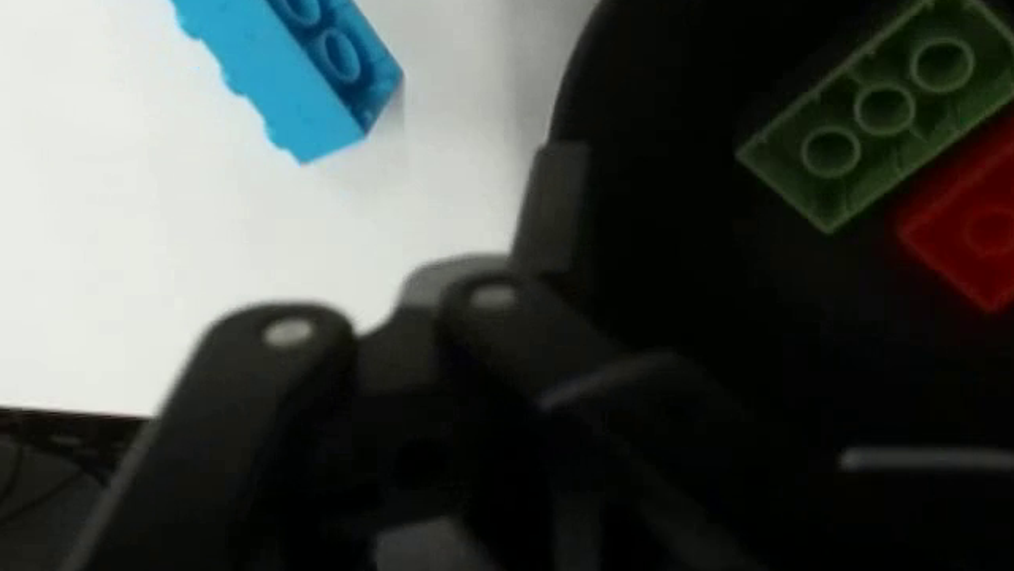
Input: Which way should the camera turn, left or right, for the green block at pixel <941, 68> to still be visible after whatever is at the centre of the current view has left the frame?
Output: right
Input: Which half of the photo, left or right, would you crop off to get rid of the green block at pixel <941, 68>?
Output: right
